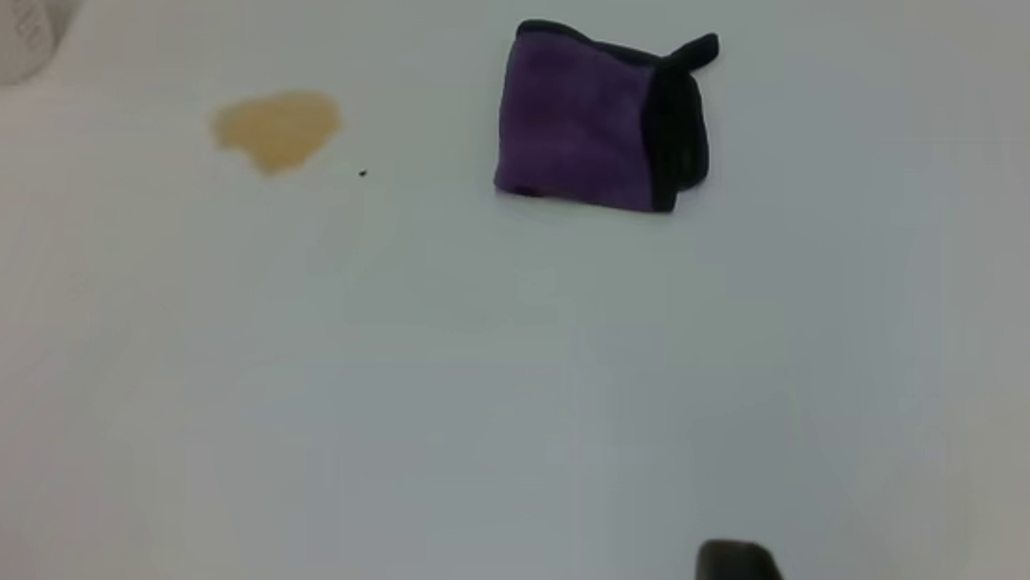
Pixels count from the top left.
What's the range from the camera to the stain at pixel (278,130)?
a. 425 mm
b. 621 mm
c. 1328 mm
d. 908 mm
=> b. 621 mm
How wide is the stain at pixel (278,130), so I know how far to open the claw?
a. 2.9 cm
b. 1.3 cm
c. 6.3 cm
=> c. 6.3 cm
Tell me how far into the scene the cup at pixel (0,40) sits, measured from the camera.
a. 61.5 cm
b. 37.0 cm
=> a. 61.5 cm
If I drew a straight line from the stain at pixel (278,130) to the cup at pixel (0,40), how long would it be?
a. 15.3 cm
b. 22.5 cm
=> a. 15.3 cm
